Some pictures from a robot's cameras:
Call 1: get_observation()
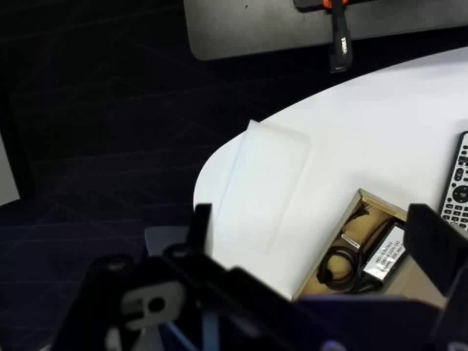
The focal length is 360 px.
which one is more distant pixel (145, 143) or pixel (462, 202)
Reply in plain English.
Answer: For pixel (145, 143) versus pixel (462, 202), the deeper object is pixel (145, 143).
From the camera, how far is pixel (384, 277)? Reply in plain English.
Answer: From the viewpoint of this photo, pixel (384, 277) is 0.62 meters away.
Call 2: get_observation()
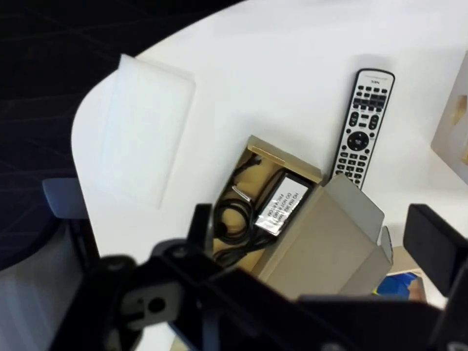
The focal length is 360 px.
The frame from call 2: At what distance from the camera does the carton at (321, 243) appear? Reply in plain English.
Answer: The estimated depth of the carton at (321, 243) from the camera is 0.51 meters.
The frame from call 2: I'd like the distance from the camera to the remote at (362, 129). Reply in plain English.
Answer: Along the camera's viewing axis, the remote at (362, 129) is 0.50 meters out.
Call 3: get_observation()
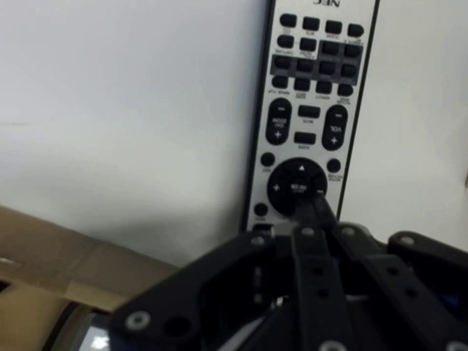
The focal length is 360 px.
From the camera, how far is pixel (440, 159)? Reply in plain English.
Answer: In this image, the depth of pixel (440, 159) is roughly 0.20 meters.
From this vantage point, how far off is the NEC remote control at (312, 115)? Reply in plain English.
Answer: From where the picture was taken, the NEC remote control at (312, 115) is about 0.17 meters away.
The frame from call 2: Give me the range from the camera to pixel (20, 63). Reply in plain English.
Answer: Relative to the camera, pixel (20, 63) sits at a depth of 1.40 meters.
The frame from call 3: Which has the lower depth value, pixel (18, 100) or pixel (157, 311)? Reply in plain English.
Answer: From the camera's viewpoint, the closer of pixel (18, 100) and pixel (157, 311) is pixel (157, 311).
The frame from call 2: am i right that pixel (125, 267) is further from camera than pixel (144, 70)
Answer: no
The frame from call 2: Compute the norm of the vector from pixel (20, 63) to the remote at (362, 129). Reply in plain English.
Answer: A straight line from pixel (20, 63) to the remote at (362, 129) would be 1.40 meters long.
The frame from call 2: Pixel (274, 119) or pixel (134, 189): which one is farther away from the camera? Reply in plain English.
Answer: Between pixel (274, 119) and pixel (134, 189), the greater distance from the camera belongs to pixel (134, 189).
